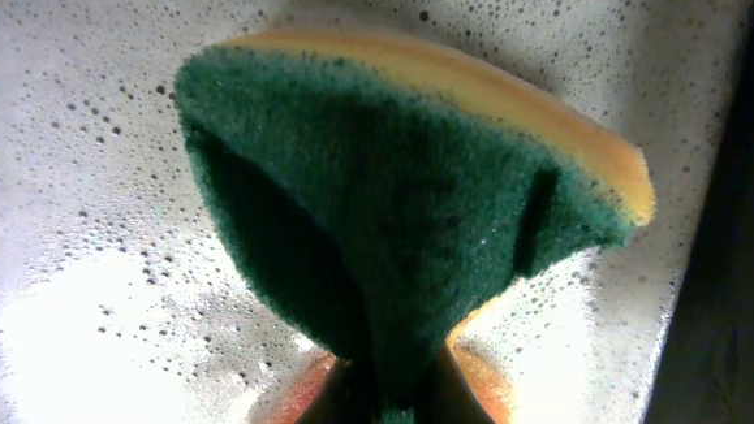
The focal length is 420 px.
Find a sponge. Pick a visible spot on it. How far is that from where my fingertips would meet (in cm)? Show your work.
Where the fingertips would meet: pixel (396, 340), depth ≈ 9.5 cm
Sponge: pixel (405, 178), depth ≈ 6.6 cm
Forward = object depth − fingertip depth = 6.6 − 9.5 = -2.9 cm
Right of the fingertips ≈ 0.2 cm
Down from the fingertips ≈ -3.6 cm
Total distance = √(forward² + right² + down²) = √((-2.9)² + 0.2² + (-3.6)²) = 4.6 cm
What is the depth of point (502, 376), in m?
0.103
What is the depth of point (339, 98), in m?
0.065
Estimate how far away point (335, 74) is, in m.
0.064
